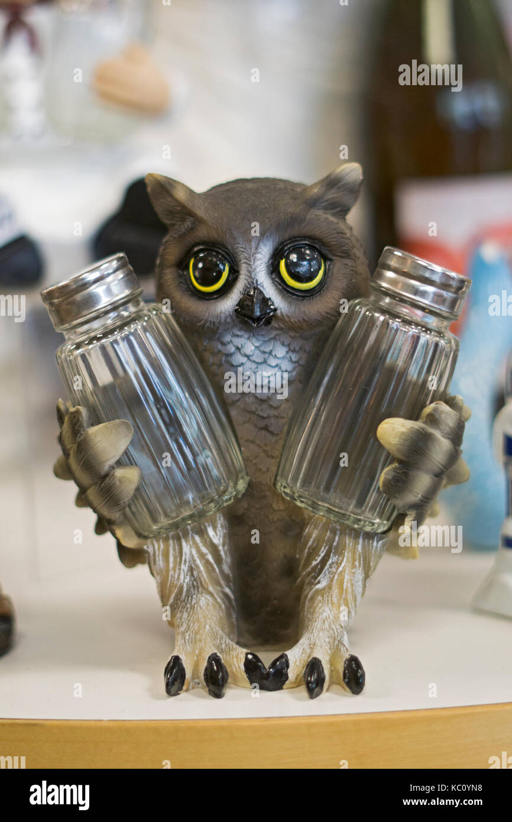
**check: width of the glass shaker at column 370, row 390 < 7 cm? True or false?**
True.

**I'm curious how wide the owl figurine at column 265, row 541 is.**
Around 14.6 cm.

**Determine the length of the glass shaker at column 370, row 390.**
Around 9.8 cm.

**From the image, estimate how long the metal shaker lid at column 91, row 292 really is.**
Around 3.3 cm.

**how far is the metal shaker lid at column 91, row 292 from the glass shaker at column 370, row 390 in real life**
Around 10.5 cm.

